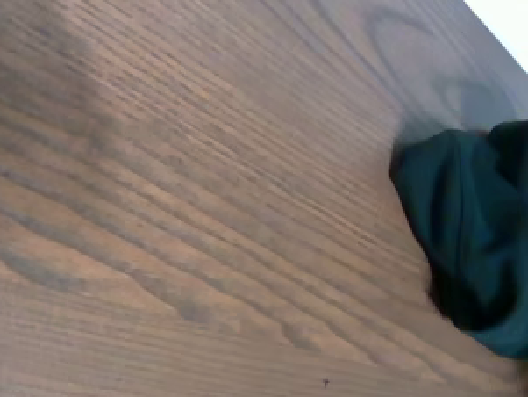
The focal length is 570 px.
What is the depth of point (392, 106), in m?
0.43
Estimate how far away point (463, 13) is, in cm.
52.3
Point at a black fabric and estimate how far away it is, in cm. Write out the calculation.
Location: (479, 183)
Edges: (476, 338), (484, 136)
Size in the image = sqrt((484 - 476)^2 + (338 - 136)^2) = 202 px
True size ≈ 16.9 cm
Depth = focal length * true size / size in the image = 570 * 16.9 / 202 = 47.7 cm
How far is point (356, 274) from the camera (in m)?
0.39
